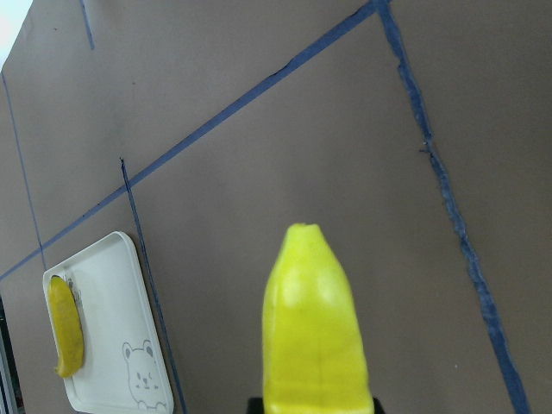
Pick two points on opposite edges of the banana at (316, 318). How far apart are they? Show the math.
Actual size: about 3.2 cm
Edge pixels: (262, 320), (356, 318)
Size in pixels = sqrt((356 - 262)^2 + (320 - 318)^2) = 94 px
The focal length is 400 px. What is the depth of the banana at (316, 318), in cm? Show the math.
Distance from the camera = focal length * actual size / size in pixels = 400 * 3.2 / 94 = 13.6 cm
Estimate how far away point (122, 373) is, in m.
0.613
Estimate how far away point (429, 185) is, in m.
0.271
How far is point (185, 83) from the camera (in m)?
0.436
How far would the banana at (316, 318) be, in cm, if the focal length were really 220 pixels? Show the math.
Distance from the camera = focal length * actual size / size in pixels = 220 * 3.2 / 94 = 7.5 cm
